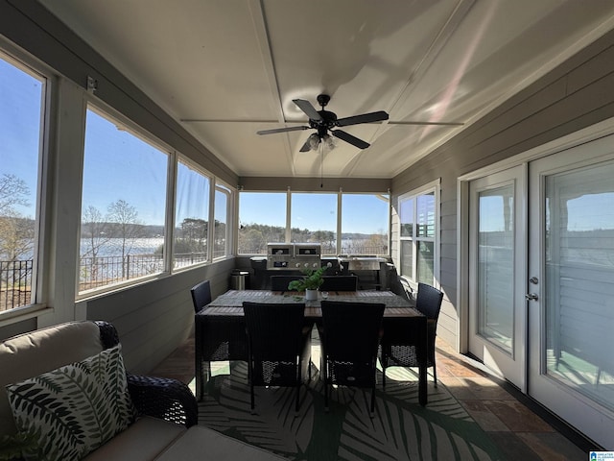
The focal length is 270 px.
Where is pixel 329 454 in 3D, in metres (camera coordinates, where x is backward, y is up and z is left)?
(-1.64, -1.38, -0.14)

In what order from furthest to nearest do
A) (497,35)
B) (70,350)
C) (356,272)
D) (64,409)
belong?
(356,272) > (497,35) > (70,350) > (64,409)

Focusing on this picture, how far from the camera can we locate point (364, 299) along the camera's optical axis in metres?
2.69

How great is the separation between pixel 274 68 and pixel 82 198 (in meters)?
1.65

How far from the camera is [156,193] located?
2.70m

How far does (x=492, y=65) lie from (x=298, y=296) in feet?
8.28

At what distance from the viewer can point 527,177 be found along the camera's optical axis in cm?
224

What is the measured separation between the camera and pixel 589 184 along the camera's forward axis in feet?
5.90

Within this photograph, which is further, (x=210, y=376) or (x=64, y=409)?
(x=210, y=376)

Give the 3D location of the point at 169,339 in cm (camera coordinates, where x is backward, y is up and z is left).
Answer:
(-288, -118, 149)

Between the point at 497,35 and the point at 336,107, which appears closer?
the point at 497,35

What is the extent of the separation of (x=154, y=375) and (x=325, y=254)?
358cm

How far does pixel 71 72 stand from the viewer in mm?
1651

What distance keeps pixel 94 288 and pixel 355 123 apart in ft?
7.73

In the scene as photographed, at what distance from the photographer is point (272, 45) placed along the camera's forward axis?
1795mm

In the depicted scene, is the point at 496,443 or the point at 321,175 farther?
the point at 321,175

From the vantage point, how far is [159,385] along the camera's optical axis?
136 cm

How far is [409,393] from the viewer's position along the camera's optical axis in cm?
230

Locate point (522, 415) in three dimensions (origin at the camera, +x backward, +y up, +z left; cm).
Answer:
(-200, -139, -162)

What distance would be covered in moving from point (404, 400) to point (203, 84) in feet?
10.3

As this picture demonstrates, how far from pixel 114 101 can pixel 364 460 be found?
3.01 m

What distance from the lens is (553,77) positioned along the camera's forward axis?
6.33 feet

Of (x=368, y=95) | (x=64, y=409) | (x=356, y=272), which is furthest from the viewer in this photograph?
(x=356, y=272)
